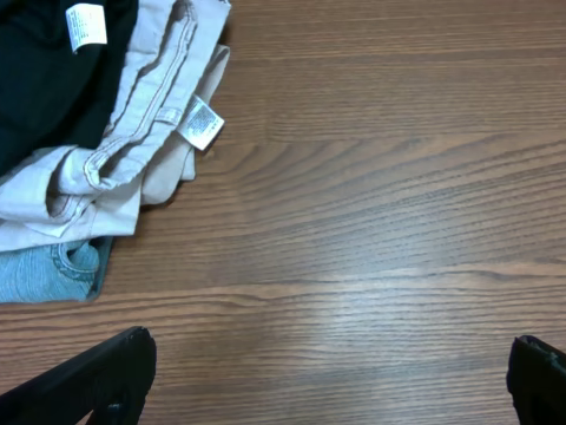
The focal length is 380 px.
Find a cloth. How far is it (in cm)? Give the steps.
Pixel: (52, 272)
Edge pixels: (31, 248), (39, 301)
Apparent span = sqrt((39 - 31)**2 + (301 - 248)**2) = 54 px
Actual span ~ 3.7 cm
Distance = focal length * actual span / apparent span = 380 * 3.7 / 54 = 26.0 cm
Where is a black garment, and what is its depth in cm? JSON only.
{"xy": [35, 90], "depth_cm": 24.0}
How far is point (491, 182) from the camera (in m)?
0.345
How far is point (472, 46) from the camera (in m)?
0.386
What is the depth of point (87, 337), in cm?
28.9
